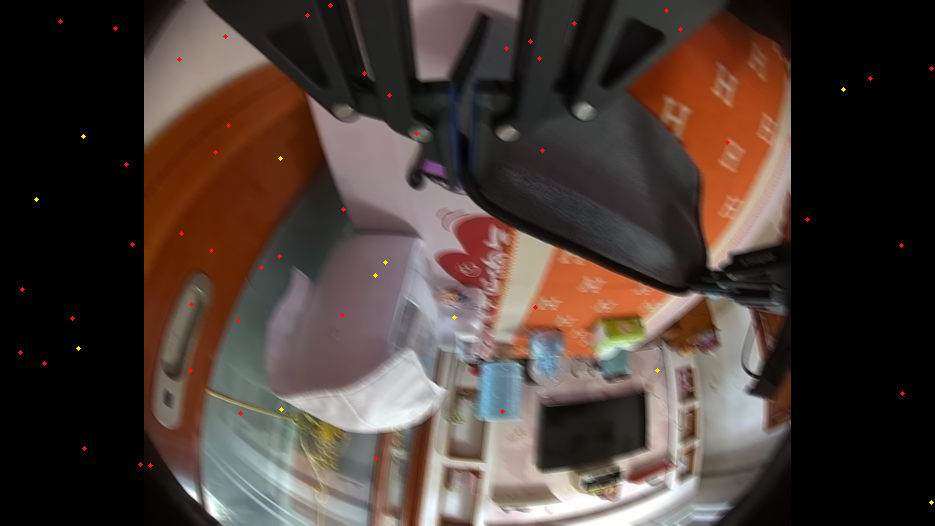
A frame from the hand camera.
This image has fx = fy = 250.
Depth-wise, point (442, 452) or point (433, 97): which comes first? Point (433, 97), it seems.
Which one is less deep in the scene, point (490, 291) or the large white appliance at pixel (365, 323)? The large white appliance at pixel (365, 323).
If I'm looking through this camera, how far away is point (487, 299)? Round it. About 53cm.
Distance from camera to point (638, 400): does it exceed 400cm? No
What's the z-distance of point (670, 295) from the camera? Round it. Around 47cm.
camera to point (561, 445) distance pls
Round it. Depth: 144cm.
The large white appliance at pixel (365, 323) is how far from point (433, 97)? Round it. Around 27cm.
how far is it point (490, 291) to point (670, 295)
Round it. Best guess: 48cm.
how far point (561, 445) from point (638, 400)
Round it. Approximately 87cm.
